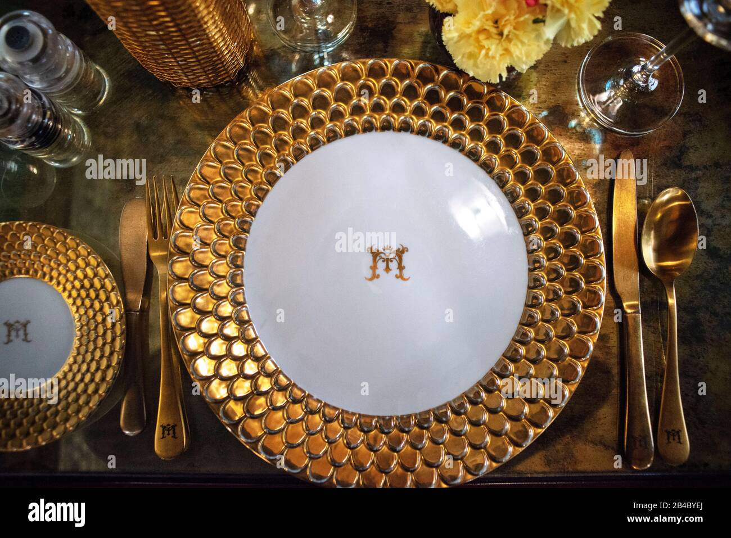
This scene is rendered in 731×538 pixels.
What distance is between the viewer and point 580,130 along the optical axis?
17.5 inches

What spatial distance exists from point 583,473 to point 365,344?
0.24 m

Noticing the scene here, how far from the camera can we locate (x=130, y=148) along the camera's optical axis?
0.45 m

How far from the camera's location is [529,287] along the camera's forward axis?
0.39m

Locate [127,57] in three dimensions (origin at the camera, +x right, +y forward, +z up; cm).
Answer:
(-25, 46, 22)

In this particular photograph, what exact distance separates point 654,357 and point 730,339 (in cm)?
8

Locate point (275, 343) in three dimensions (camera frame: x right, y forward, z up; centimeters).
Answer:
(-8, 39, -7)

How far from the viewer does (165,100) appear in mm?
449

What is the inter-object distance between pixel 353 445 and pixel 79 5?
20.8 inches

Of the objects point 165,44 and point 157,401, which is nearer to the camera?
point 165,44

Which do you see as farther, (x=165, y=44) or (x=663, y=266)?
(x=663, y=266)

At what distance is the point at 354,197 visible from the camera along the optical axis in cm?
40

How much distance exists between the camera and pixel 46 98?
1.43 ft

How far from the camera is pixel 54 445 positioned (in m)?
0.41

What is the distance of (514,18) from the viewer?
12.9 inches

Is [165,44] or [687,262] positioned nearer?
[165,44]

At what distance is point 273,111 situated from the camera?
401 millimetres

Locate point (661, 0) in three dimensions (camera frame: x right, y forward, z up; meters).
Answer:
(0.31, 0.45, 0.28)

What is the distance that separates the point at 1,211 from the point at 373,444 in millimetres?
446

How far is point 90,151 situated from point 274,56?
218 mm

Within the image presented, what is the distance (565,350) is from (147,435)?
395 mm
